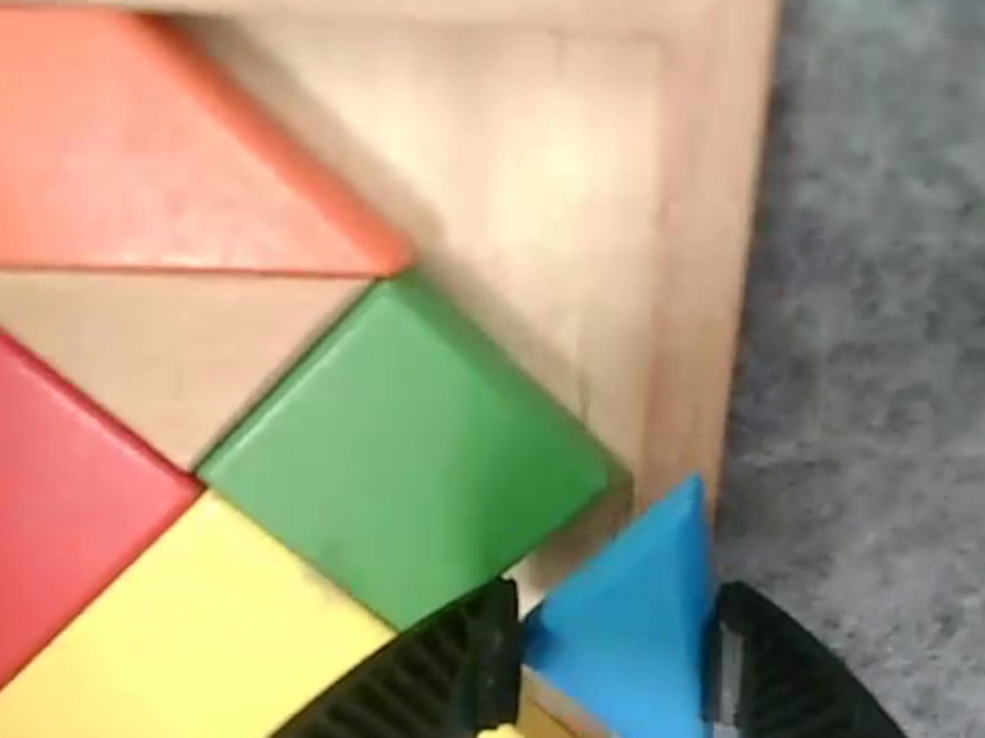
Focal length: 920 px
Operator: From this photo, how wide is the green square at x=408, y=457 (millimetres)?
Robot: It's about 36 mm across.
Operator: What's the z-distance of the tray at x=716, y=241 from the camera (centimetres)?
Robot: 10 cm or so.
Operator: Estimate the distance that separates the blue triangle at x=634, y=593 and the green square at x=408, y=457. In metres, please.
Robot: Approximately 0.03 m.
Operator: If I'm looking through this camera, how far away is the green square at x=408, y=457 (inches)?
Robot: The green square at x=408, y=457 sits about 4 in away.
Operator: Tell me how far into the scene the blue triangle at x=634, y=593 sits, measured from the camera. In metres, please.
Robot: Approximately 0.11 m.
